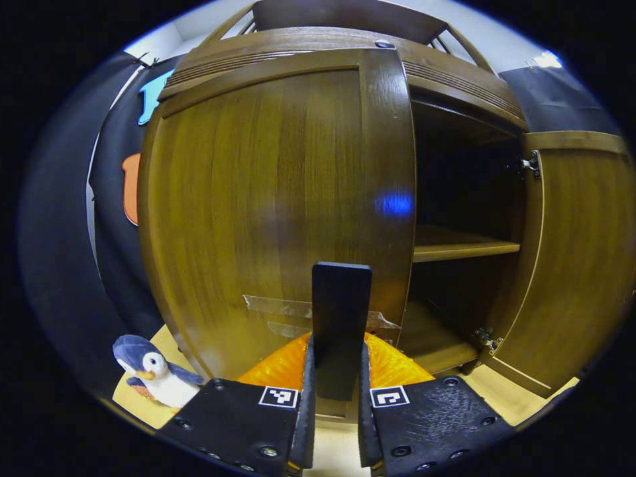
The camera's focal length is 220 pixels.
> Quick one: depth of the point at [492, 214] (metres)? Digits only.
0.277
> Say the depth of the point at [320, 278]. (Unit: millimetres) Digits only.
98
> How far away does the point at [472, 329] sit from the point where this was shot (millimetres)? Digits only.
329
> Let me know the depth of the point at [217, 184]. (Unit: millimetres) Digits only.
157
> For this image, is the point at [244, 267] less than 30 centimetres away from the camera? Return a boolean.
true
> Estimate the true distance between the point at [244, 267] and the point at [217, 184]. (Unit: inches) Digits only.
3.2
